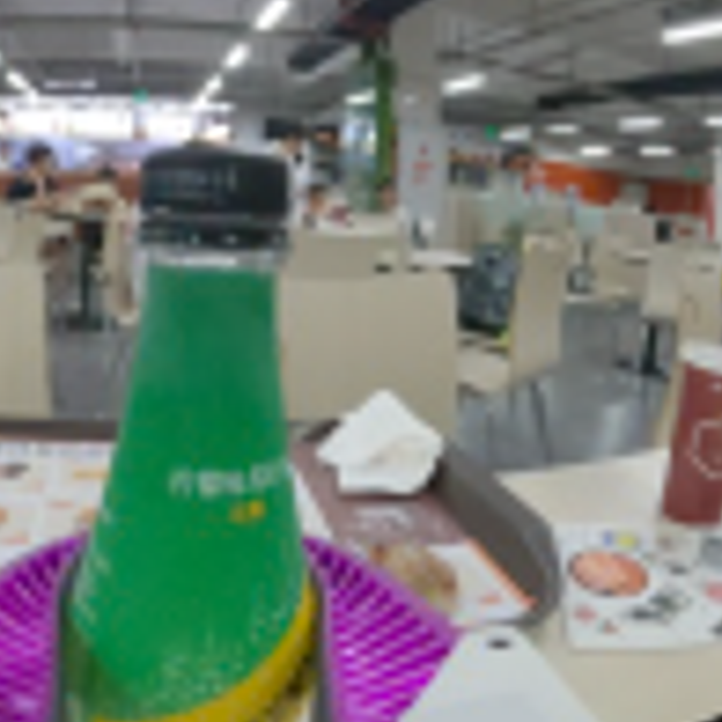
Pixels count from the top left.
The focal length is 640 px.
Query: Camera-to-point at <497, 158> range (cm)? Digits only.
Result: 727
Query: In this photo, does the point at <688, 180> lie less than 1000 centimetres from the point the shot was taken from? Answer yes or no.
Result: yes
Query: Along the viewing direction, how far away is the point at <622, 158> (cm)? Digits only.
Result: 722
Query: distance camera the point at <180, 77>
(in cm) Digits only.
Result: 663
